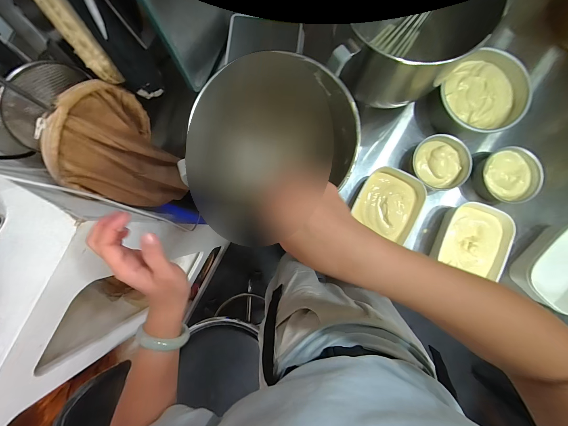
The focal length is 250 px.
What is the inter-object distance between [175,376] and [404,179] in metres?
0.507

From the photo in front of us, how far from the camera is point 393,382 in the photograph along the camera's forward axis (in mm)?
277

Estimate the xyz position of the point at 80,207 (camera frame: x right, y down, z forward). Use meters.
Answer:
(-0.286, -0.007, 0.357)

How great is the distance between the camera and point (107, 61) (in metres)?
0.350

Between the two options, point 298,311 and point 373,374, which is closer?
point 373,374

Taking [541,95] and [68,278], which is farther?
[541,95]

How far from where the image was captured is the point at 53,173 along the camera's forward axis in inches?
13.78

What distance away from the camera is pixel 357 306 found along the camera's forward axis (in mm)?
475

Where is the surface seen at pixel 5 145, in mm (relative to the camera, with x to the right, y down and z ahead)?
(-470, -113, 431)

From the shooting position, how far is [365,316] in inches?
16.68

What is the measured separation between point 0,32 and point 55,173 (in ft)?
0.728

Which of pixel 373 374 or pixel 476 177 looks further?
pixel 476 177

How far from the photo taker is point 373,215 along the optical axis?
1.634 feet

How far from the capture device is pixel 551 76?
3.043ft

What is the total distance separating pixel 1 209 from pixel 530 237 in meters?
0.906

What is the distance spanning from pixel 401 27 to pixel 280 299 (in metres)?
0.551

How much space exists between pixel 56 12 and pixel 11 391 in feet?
1.663

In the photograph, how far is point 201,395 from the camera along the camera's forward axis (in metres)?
0.746

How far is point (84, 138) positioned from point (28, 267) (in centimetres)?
19.3

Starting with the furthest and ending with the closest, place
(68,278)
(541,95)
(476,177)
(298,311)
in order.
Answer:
(541,95) → (476,177) → (298,311) → (68,278)

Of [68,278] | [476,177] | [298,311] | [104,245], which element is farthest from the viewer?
[476,177]

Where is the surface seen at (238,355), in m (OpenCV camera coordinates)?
(-0.135, 0.424, 0.745)

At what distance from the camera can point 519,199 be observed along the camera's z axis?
0.515 m
